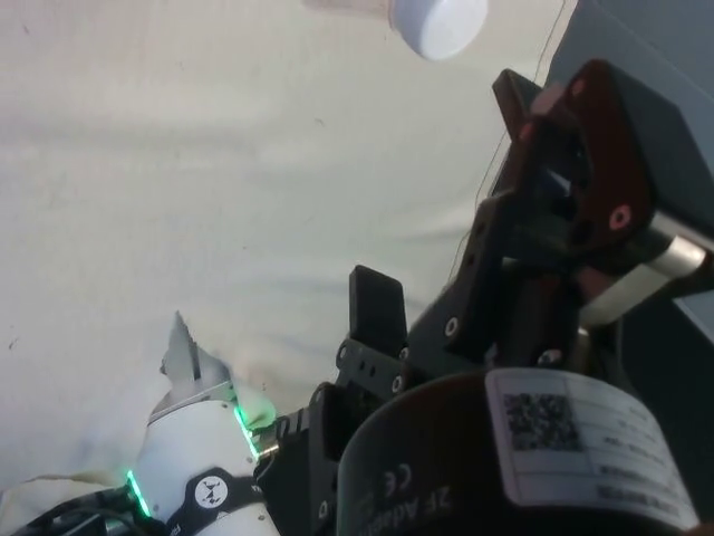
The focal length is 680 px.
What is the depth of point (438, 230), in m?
0.881
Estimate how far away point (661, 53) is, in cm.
122.2
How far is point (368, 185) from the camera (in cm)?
71.8
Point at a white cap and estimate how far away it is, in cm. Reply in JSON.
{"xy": [436, 22], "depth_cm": 23.9}
